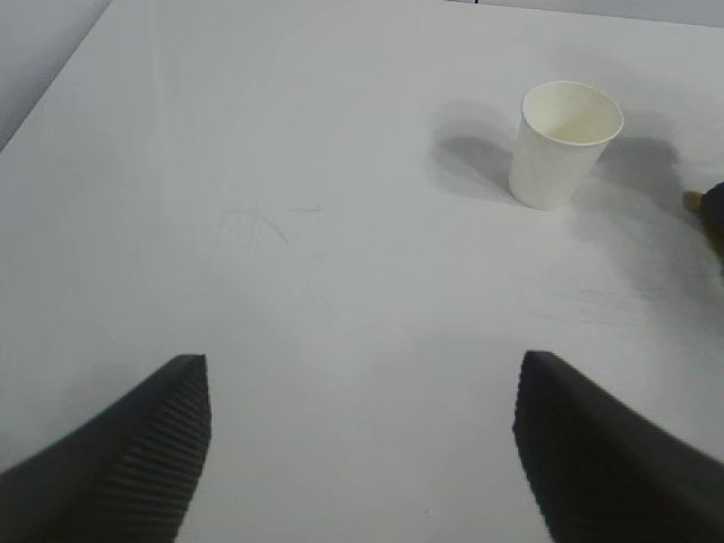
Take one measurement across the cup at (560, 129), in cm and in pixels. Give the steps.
True size ≈ 9.8 cm
Endpoints: (513, 193), (592, 87)
Apparent size = √((592 - 513)² + (193 - 87)²) = 132 px
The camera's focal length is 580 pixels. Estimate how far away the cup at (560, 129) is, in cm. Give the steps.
Depth = focal length × true size / apparent size = 580 × 9.8 / 132 = 43.1 cm
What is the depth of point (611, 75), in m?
0.581
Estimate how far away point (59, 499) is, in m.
0.070
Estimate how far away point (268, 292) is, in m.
0.424
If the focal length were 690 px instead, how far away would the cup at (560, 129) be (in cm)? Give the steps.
Depth = focal length × true size / apparent size = 690 × 9.8 / 132 = 51.2 cm
